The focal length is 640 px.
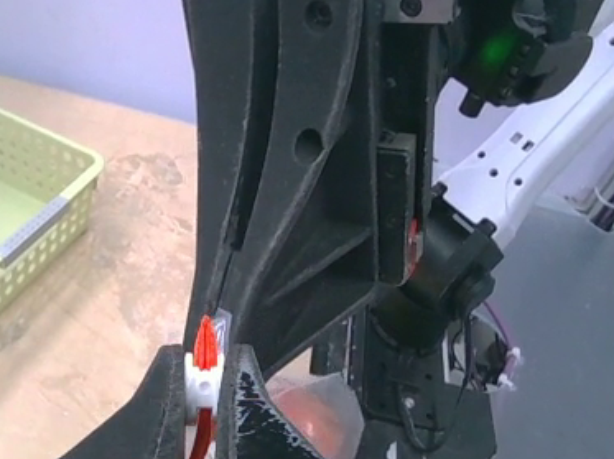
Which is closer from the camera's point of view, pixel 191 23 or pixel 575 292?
pixel 191 23

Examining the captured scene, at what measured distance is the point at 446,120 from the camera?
786 mm

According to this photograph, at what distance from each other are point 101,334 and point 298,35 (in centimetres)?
40.7

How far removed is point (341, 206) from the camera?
7.94 inches

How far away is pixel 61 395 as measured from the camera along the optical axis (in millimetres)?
464

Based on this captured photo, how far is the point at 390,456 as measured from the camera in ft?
1.643

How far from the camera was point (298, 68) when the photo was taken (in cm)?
17.0

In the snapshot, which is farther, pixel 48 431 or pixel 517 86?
pixel 48 431

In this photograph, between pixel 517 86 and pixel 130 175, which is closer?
pixel 517 86

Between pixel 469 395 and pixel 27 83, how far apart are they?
0.601m

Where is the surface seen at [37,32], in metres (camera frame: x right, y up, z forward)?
(-0.325, 0.238, 0.748)

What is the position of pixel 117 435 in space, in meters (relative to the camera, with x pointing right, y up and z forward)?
(-0.027, -0.030, 0.089)

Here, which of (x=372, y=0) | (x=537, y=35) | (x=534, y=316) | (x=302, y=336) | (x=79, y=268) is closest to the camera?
(x=372, y=0)

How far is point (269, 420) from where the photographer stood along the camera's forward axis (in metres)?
0.098

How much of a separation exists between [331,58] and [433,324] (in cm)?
41.2

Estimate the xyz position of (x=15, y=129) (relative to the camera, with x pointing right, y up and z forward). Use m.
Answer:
(-0.264, 0.091, 0.560)

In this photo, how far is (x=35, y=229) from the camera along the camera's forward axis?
467 mm

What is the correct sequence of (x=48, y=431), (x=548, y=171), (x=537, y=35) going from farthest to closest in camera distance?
1. (x=548, y=171)
2. (x=48, y=431)
3. (x=537, y=35)

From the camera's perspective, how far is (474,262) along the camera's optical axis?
49.0 cm

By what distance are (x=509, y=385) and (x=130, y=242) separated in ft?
1.211

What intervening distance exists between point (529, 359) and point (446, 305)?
0.155 m

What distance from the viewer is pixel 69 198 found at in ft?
1.646

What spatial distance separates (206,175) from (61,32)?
0.661 m
